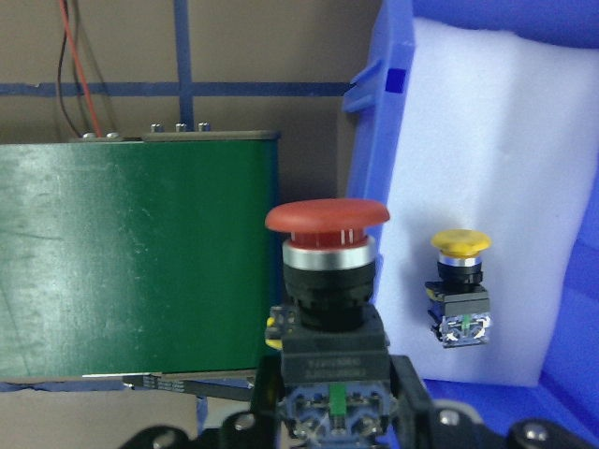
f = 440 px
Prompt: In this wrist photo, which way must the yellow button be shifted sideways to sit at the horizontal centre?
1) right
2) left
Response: 2

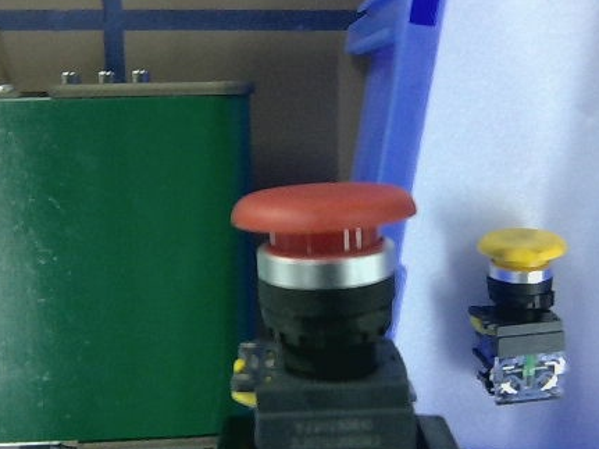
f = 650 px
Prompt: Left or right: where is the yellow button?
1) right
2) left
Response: 1

